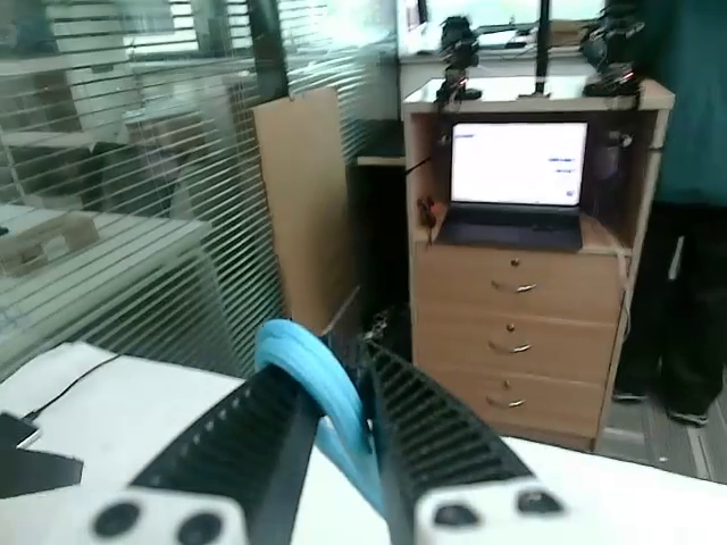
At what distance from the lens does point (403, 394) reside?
0.11 metres

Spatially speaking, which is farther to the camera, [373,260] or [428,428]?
[373,260]

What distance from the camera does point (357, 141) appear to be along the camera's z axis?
178.0cm

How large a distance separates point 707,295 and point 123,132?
160.5 centimetres

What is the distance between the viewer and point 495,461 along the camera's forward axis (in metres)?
0.09

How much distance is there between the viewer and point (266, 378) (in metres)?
0.12

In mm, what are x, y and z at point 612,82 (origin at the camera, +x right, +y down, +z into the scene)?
(517, -415, 1119)

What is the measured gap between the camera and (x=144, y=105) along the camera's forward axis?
94.8 cm

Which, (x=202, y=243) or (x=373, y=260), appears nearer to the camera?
(x=202, y=243)

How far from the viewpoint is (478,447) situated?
94 millimetres

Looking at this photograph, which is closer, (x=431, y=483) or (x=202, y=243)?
(x=431, y=483)

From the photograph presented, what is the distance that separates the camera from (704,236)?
4.844 feet

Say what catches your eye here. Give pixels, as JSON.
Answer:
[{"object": "curved blue band", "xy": [304, 353]}]

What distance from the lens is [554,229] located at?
141.0 cm

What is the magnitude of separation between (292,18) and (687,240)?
1282 millimetres

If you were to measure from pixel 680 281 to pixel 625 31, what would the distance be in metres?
0.84

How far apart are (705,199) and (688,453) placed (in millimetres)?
817

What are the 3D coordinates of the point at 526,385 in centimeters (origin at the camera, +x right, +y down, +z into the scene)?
(45.9, 34.2, 155.7)
